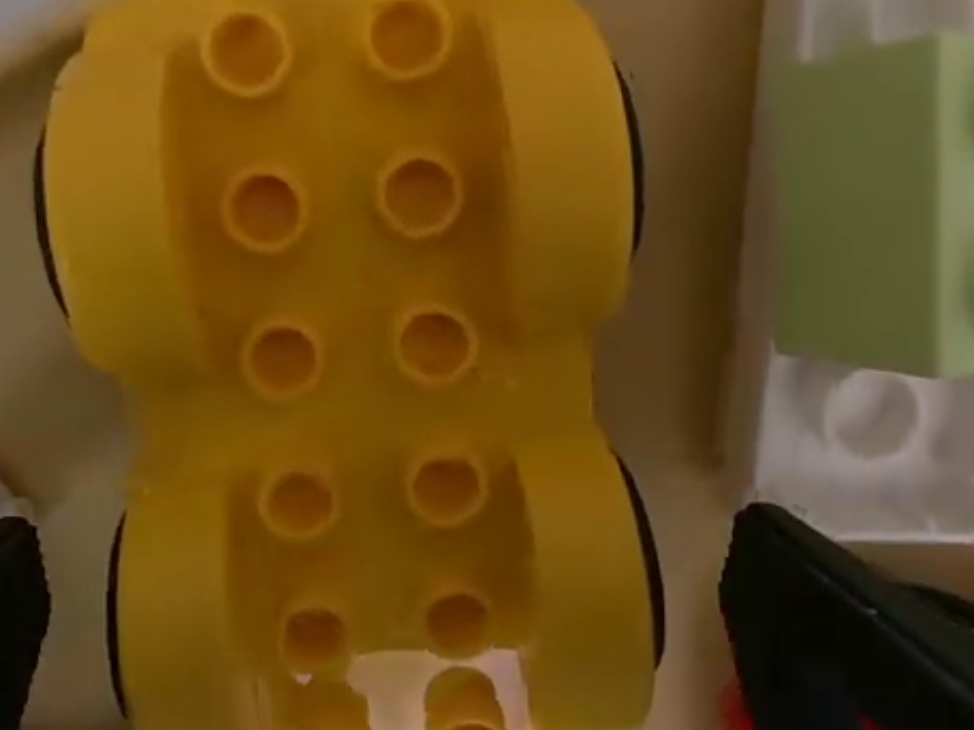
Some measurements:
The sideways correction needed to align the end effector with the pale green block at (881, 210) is 0.053 m right.
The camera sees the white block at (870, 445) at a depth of 0.112 m.
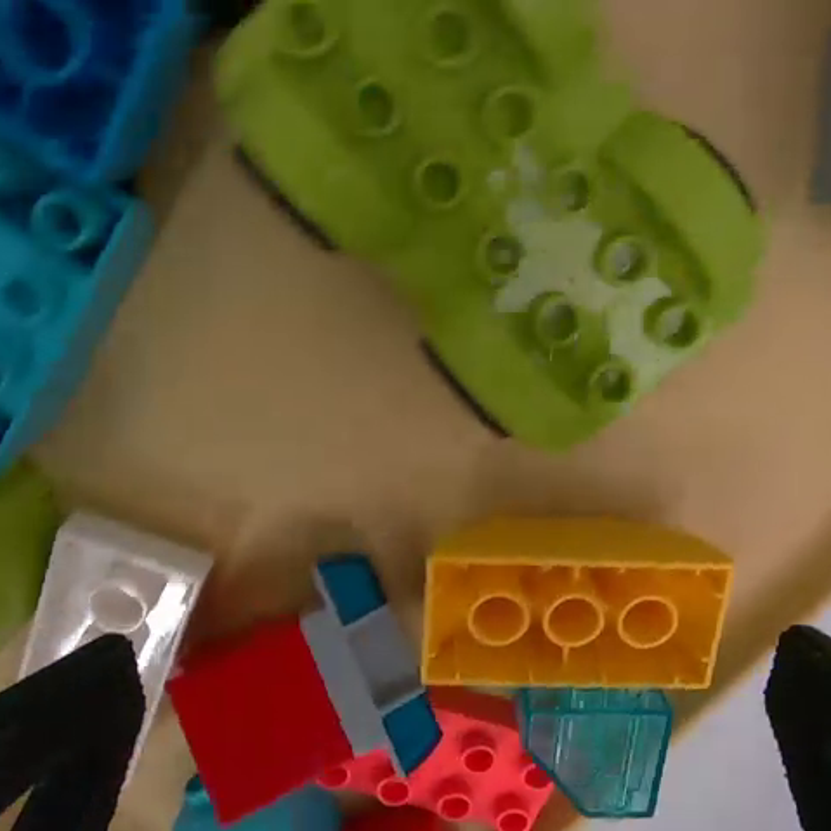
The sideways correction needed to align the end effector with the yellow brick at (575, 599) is 0.028 m right.
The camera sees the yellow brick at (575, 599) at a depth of 0.155 m.
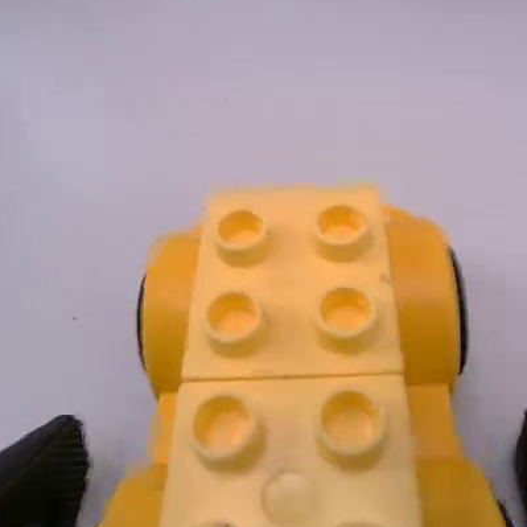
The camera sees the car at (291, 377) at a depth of 0.073 m.
